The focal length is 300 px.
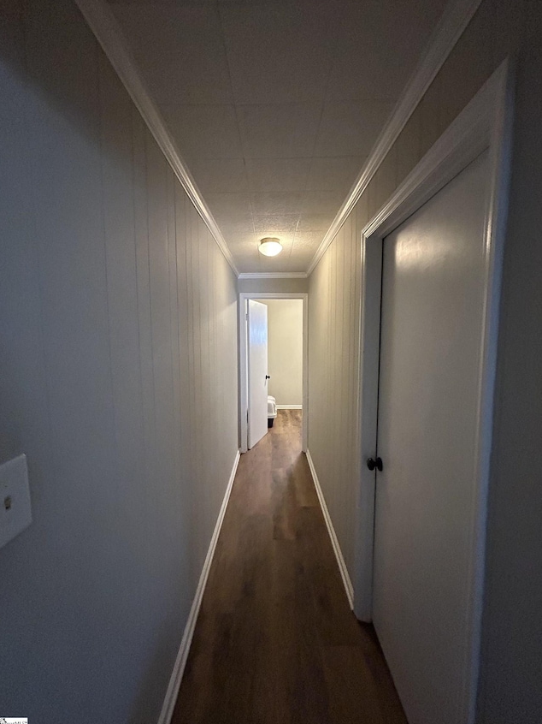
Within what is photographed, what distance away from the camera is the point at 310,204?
1.76 m

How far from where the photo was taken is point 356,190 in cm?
154

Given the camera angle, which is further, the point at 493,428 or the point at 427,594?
the point at 427,594

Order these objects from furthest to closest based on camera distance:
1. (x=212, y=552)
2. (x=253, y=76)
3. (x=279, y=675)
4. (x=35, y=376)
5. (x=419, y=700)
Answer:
(x=212, y=552)
(x=279, y=675)
(x=419, y=700)
(x=253, y=76)
(x=35, y=376)

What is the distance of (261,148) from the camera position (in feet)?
4.01

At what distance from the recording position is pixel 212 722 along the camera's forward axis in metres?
1.16

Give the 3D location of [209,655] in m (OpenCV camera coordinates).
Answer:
(-0.29, 1.39, 1.41)

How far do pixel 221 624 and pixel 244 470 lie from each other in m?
1.84

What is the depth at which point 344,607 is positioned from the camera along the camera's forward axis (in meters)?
1.66

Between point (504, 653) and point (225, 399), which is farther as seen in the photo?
point (225, 399)

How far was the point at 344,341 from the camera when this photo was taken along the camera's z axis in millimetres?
1901

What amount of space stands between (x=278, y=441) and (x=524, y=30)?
4.24m

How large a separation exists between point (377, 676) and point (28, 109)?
2188mm

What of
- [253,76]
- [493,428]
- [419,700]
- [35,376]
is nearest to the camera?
[35,376]

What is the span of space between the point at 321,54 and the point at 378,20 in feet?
0.50

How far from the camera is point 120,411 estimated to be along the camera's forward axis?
33.1 inches

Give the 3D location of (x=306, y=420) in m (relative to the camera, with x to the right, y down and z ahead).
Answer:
(0.45, 0.75, 3.79)

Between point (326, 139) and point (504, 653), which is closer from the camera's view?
point (504, 653)

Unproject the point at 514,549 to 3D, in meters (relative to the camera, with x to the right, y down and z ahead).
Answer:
(0.48, 0.37, 0.58)

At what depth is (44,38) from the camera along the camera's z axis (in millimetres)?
558

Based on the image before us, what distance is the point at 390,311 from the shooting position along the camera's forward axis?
1.34 m

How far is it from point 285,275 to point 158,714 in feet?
11.6

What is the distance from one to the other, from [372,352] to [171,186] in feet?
3.88
